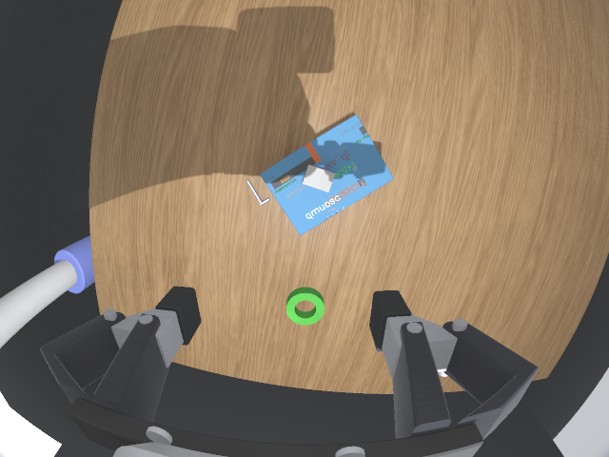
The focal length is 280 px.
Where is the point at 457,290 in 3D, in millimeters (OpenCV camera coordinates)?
(258, 105, 420)

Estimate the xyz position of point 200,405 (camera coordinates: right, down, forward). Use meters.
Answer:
(-0.225, 0.381, 0.495)

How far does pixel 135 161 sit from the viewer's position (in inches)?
14.26

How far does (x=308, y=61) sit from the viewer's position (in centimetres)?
32.8

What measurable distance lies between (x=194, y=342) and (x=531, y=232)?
2.097ft

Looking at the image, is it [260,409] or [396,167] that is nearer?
[396,167]

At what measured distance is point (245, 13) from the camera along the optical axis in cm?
30.7

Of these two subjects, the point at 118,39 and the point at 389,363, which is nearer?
the point at 389,363

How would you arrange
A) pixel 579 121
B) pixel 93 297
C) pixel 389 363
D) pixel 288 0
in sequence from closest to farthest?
pixel 389 363 < pixel 288 0 < pixel 579 121 < pixel 93 297

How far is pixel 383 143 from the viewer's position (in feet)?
1.175

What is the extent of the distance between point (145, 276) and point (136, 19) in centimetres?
42.4

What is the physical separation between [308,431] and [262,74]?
2.149ft

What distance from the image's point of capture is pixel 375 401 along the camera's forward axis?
0.595 metres

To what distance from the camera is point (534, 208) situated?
380 mm

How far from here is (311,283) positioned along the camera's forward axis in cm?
41.3

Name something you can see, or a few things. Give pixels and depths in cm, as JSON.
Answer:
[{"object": "hex key", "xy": [256, 194], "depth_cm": 37.4}, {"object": "box", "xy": [333, 156], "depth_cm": 32.9}, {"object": "block", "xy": [318, 178], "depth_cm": 32.2}]

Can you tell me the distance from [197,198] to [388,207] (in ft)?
0.888

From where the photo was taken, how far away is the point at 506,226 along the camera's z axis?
15.32 inches
